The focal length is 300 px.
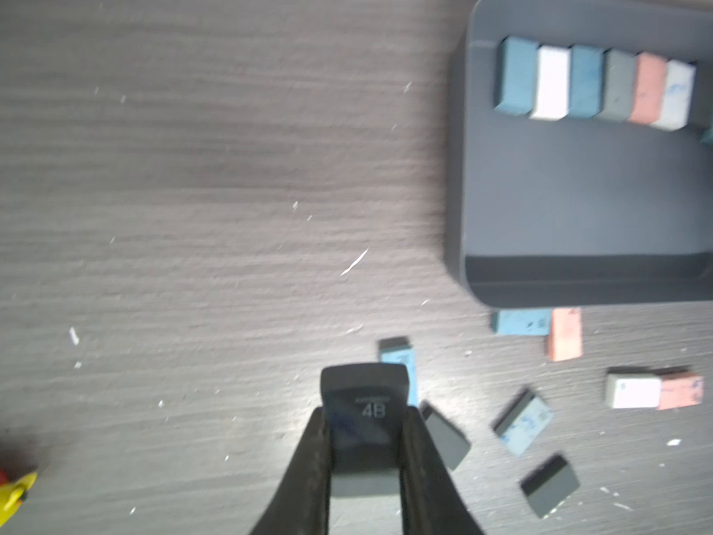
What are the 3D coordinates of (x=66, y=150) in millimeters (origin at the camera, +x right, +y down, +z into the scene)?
(-178, -68, 183)

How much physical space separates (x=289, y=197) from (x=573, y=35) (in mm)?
234

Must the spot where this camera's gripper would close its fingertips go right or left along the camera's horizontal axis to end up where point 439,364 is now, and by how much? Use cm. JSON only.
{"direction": "right", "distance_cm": 6.3}

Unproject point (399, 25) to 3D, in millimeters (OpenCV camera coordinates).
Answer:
(30, -159, 204)

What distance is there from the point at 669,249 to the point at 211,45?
1.272 feet

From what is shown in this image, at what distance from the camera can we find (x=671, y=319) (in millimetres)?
262

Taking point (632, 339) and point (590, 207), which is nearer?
point (590, 207)

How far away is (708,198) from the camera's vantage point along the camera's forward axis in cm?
25.1

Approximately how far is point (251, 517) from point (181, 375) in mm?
111

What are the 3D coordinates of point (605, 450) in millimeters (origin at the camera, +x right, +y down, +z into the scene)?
(219, 151, 264)

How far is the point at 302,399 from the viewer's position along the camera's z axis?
0.220 m

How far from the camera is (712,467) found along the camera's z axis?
284 mm

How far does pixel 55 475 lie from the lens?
0.200 m

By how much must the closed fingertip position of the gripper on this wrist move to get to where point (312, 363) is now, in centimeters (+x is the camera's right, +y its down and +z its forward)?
(-3.3, 1.7, 12.2)

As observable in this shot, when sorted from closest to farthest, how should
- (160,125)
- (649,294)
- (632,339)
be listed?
(160,125), (649,294), (632,339)

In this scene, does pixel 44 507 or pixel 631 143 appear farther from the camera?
pixel 631 143

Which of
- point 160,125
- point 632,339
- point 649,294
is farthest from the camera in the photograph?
point 632,339

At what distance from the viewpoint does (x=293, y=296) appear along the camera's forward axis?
212mm

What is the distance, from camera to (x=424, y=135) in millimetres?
215

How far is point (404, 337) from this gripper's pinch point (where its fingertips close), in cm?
13.5

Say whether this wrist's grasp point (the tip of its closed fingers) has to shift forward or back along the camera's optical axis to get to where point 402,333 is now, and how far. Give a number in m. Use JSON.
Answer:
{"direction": "forward", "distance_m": 0.130}

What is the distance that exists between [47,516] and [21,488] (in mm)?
28

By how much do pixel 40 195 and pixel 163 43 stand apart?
11.5 centimetres

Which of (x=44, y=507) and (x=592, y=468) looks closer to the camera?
(x=44, y=507)

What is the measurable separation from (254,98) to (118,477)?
0.835ft

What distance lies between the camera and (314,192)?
0.681 ft

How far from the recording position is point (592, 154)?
23.3cm
